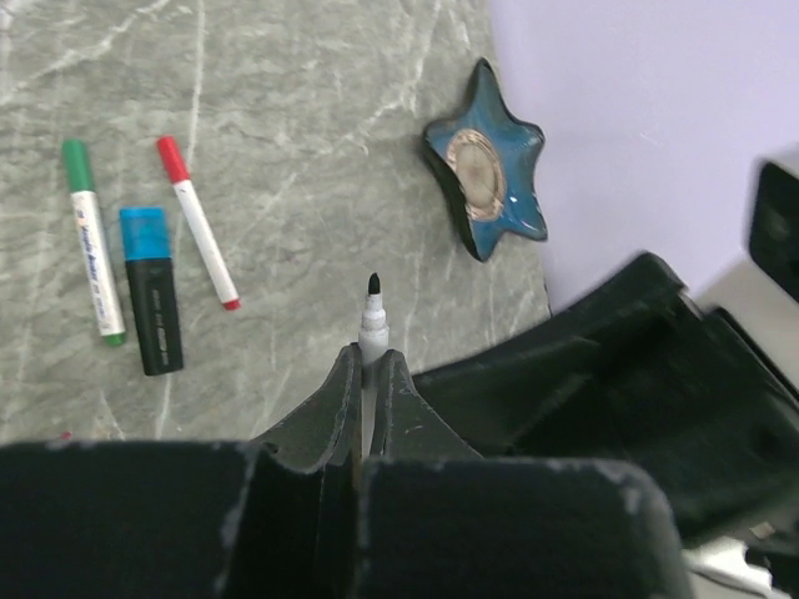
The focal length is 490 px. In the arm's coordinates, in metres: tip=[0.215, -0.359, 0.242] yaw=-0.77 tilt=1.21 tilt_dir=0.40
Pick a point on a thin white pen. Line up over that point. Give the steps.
Thin white pen: at (372, 327)
Spot straight below the gripper: (135, 367)
Offset right in the image ~ -0.008 m (measured in the arm's xy plane; from this camera angle, the point appears right of the landing spot)
Offset up in the image ~ 0.009 m
Image right, in the arm's axes = (cos(yaw), sin(yaw)) = (cos(-0.77), sin(-0.77)) = (0.718, -0.696)
Image up, in the arm's axes = (-sin(yaw), cos(yaw)) = (0.696, 0.718)
Move = offset right * image right + offset up * image up = -0.008 * (0.718, -0.696) + 0.009 * (0.696, 0.718) = (0.001, 0.012) m
Goal = tip + move = (0.215, -0.359) + (0.001, 0.012) = (0.216, -0.347) m
Length of the move = sqrt(0.001**2 + 0.012**2) = 0.012 m
Lined up before the move (within 0.02 m)? 0.012 < 0.02, so yes
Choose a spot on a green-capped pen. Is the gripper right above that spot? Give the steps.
Green-capped pen: at (94, 250)
Spot straight below the gripper: (135, 367)
Offset right in the image ~ -0.031 m
Offset up in the image ~ 0.068 m
Image right, in the arm's axes = (cos(yaw), sin(yaw)) = (cos(-0.77), sin(-0.77)) = (0.718, -0.696)
Image up, in the arm's axes = (-sin(yaw), cos(yaw)) = (0.696, 0.718)
Move = offset right * image right + offset up * image up = -0.031 * (0.718, -0.696) + 0.068 * (0.696, 0.718) = (0.025, 0.070) m
Goal = tip + move = (0.215, -0.359) + (0.025, 0.070) = (0.240, -0.289) m
Length of the move = sqrt(0.025**2 + 0.070**2) = 0.074 m
Lined up (within 0.02 m)? 0.074 >= 0.02, so no
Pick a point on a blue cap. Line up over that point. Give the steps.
Blue cap: at (145, 233)
Spot straight below the gripper: (135, 367)
Offset right in the image ~ -0.007 m (measured in the arm's xy plane; from this camera angle, the point appears right of the landing spot)
Offset up in the image ~ 0.082 m
Image right, in the arm's axes = (cos(yaw), sin(yaw)) = (cos(-0.77), sin(-0.77)) = (0.718, -0.696)
Image up, in the arm's axes = (-sin(yaw), cos(yaw)) = (0.696, 0.718)
Move = offset right * image right + offset up * image up = -0.007 * (0.718, -0.696) + 0.082 * (0.696, 0.718) = (0.052, 0.064) m
Goal = tip + move = (0.215, -0.359) + (0.052, 0.064) = (0.267, -0.295) m
Length of the move = sqrt(0.052**2 + 0.064**2) = 0.082 m
Lined up before the move (within 0.02 m)? 0.082 >= 0.02, so no
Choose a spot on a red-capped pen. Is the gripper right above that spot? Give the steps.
Red-capped pen: at (201, 230)
Spot straight below the gripper: (135, 367)
Offset right in the image ~ 0.030 m
Offset up in the image ~ 0.094 m
Image right, in the arm's axes = (cos(yaw), sin(yaw)) = (cos(-0.77), sin(-0.77)) = (0.718, -0.696)
Image up, in the arm's axes = (-sin(yaw), cos(yaw)) = (0.696, 0.718)
Move = offset right * image right + offset up * image up = 0.030 * (0.718, -0.696) + 0.094 * (0.696, 0.718) = (0.087, 0.047) m
Goal = tip + move = (0.215, -0.359) + (0.087, 0.047) = (0.302, -0.312) m
Length of the move = sqrt(0.087**2 + 0.047**2) = 0.099 m
Lined up (within 0.02 m)? 0.099 >= 0.02, so no
